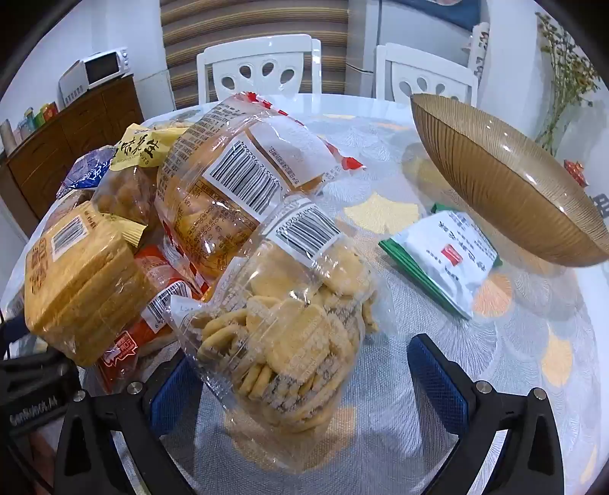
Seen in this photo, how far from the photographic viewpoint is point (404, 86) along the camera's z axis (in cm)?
46.3

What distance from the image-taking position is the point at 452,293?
106 millimetres

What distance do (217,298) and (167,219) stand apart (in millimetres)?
62

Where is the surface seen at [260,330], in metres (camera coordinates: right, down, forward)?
(-0.013, 0.018, 0.066)

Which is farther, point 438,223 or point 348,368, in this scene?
point 438,223

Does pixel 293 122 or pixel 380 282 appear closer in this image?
pixel 293 122

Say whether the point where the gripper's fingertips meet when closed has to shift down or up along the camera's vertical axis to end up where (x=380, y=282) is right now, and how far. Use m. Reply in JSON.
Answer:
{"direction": "up", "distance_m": 0.030}

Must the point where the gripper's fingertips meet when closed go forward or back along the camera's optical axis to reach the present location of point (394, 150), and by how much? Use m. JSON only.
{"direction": "forward", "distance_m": 0.087}

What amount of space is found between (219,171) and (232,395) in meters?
0.09

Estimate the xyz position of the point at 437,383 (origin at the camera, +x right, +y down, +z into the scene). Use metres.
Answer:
(0.049, 0.042, 0.070)

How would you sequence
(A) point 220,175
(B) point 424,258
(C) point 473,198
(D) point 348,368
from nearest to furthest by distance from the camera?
(D) point 348,368, (A) point 220,175, (B) point 424,258, (C) point 473,198

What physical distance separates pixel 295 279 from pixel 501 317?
13.2cm

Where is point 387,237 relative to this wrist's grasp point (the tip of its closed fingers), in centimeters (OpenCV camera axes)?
(5.1, -5.7, 1.4)

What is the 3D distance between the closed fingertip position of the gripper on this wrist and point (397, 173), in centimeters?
15.9

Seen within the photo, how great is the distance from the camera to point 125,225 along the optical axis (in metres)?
0.10

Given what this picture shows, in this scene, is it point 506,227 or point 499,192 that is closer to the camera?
point 499,192

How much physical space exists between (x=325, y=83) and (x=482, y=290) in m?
1.68

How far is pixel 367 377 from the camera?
0.10m

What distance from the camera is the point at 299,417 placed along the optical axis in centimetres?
6.3

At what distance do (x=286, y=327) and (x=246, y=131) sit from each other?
8.9cm

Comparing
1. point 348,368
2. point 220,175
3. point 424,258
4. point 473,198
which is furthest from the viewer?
point 473,198

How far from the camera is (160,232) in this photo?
0.12m

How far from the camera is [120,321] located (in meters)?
0.08

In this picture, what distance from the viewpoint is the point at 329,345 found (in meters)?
0.07

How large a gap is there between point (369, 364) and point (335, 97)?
508 mm

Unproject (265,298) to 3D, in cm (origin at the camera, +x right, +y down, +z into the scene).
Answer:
(-1.2, 0.9, 7.1)

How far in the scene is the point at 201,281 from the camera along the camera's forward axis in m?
0.10
